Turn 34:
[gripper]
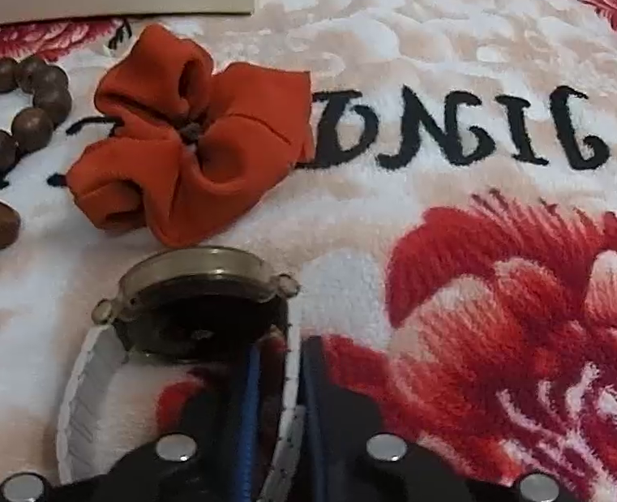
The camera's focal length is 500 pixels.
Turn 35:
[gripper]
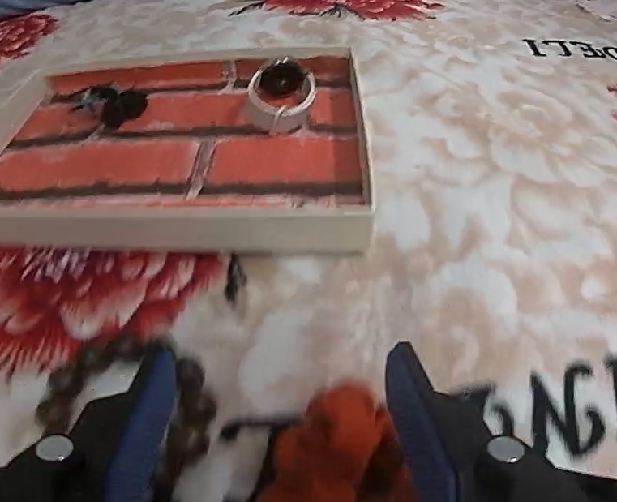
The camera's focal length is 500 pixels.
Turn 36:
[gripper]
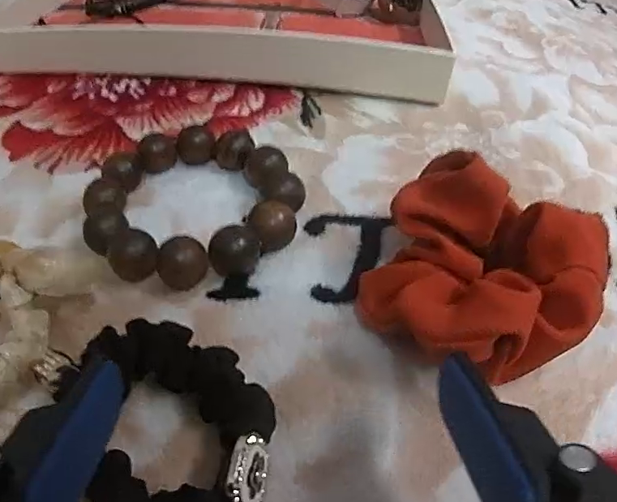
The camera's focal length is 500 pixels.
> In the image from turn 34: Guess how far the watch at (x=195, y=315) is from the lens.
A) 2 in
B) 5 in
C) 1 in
B)
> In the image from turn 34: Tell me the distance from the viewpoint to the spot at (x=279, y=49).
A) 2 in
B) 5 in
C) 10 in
C)
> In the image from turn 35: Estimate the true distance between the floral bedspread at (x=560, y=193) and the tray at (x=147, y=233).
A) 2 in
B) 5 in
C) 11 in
C)
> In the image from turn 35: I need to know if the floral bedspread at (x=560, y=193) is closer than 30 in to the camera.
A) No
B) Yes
B)
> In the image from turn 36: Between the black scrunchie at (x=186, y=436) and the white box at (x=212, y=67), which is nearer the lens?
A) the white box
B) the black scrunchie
B)
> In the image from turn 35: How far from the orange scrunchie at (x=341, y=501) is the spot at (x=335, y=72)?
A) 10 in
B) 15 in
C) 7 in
B)
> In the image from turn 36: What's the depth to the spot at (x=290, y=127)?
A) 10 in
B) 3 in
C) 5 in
A)
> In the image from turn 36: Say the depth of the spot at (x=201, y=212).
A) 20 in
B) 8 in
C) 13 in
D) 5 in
B)
